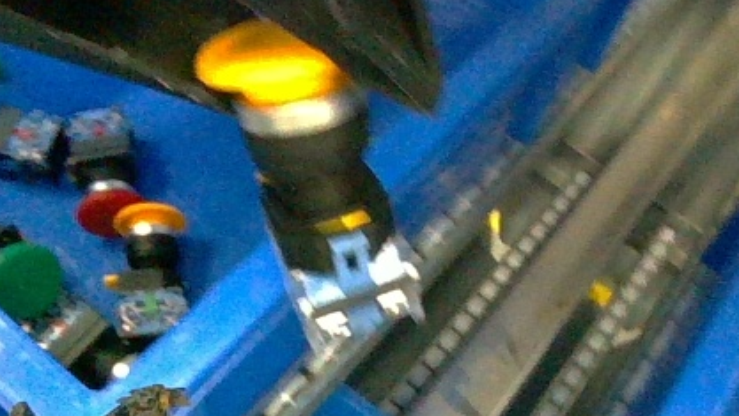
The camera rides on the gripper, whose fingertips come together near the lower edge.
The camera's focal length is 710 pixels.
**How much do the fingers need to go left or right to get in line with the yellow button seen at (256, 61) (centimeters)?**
Left 4 centimeters

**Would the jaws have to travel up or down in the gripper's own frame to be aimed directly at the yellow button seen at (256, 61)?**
Up

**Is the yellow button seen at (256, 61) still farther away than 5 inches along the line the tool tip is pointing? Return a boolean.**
False

